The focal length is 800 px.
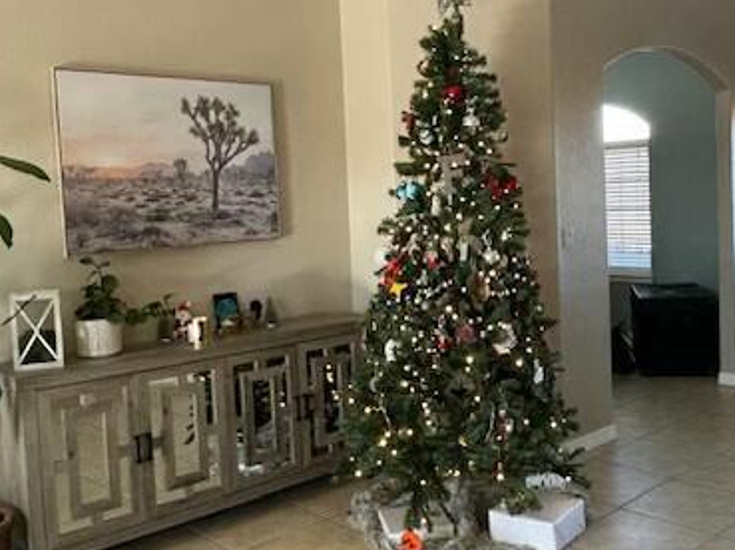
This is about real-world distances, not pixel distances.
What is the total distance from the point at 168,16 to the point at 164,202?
2.79ft

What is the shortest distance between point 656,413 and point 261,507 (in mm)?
2515

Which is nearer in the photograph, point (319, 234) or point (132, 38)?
point (132, 38)

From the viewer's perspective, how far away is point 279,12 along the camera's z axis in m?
4.11

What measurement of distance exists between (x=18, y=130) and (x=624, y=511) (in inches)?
118

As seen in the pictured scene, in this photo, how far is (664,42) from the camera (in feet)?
15.2

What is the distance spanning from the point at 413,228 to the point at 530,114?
45.2 inches

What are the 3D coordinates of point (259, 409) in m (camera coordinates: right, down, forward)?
(-0.46, 0.59, 3.62)

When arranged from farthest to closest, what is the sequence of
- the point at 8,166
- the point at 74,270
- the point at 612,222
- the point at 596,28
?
the point at 612,222 > the point at 596,28 > the point at 74,270 > the point at 8,166

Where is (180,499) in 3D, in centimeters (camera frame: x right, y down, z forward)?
(-75, 92, 341)

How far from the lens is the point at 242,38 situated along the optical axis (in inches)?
157

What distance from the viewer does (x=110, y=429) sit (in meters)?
3.21

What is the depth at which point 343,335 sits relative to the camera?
3.86 metres

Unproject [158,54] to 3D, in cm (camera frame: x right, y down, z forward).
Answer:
(-94, -100, 372)

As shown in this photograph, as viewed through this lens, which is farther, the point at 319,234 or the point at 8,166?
the point at 319,234

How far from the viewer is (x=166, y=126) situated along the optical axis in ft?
12.2

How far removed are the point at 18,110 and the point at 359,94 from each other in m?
1.66

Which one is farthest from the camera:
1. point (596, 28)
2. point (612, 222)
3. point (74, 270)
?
point (612, 222)

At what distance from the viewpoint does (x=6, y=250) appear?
3382mm

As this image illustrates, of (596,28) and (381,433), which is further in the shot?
(596,28)

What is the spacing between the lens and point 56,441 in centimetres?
311

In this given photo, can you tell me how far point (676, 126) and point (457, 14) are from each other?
11.8 ft

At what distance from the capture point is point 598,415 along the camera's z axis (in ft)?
14.2
